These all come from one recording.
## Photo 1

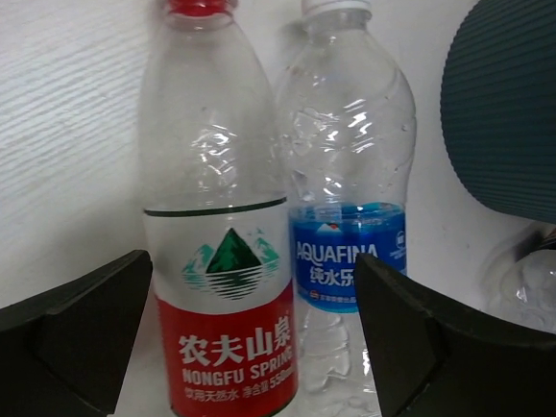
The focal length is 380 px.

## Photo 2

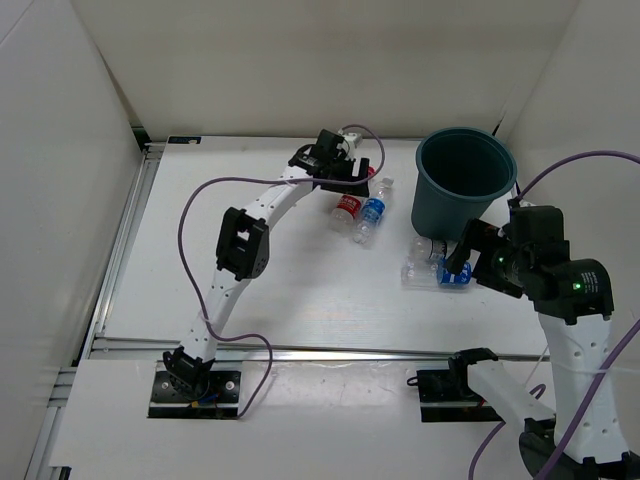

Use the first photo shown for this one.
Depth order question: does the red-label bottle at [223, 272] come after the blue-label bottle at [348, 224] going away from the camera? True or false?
False

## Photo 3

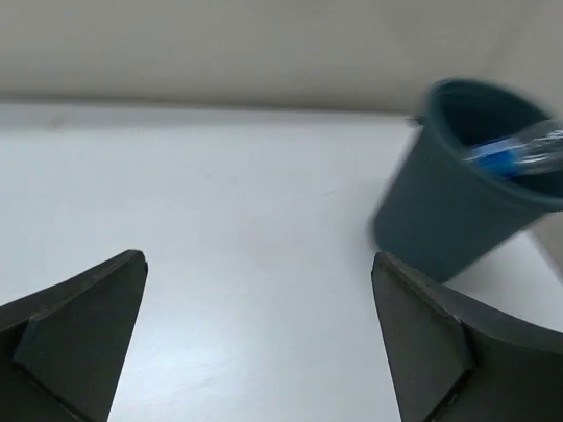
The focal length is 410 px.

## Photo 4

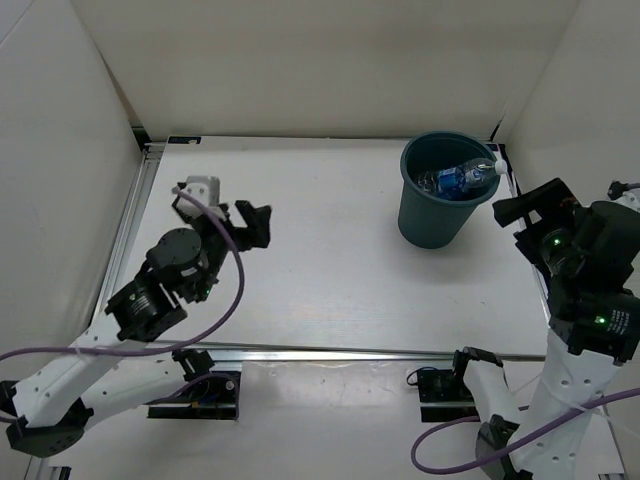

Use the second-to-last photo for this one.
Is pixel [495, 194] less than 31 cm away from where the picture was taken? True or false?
False

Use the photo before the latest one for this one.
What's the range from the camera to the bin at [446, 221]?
Approximately 53.1 cm

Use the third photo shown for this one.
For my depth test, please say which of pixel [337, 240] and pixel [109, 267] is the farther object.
Pixel [337, 240]

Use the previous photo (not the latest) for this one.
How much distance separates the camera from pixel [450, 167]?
Approximately 47.8 cm

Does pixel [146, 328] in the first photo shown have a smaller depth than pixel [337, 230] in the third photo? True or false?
True

